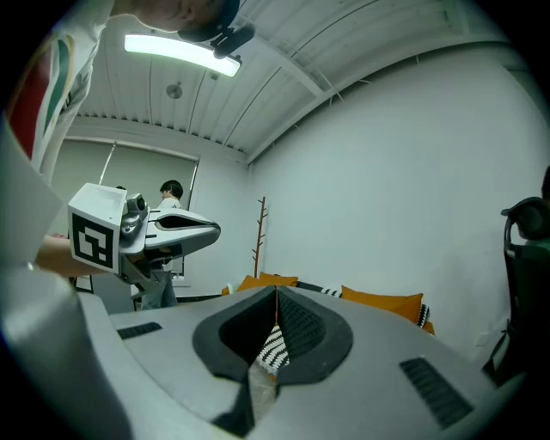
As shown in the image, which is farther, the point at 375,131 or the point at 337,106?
the point at 337,106

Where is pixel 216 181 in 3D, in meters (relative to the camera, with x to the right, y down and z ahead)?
(-0.994, -0.625, 2.039)

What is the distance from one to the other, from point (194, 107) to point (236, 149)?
1.06 meters

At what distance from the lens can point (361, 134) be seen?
0.90m

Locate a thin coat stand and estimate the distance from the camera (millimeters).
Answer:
(259,231), 1667 millimeters

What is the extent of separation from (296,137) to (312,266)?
5.173 feet

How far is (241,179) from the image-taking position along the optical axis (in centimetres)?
230.3

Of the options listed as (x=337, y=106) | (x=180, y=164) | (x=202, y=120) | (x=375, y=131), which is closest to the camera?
(x=375, y=131)

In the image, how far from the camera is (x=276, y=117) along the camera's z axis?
1.55 m

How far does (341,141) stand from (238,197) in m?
1.79

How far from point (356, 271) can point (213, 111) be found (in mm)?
2463

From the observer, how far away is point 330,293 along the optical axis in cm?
94.4

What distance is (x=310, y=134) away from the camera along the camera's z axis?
1.37m

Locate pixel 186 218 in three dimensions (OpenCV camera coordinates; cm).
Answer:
(-13.5, 0.0, 17.2)

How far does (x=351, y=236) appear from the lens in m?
0.94

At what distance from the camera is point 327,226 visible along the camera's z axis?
1106 mm

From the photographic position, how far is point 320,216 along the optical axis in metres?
1.18
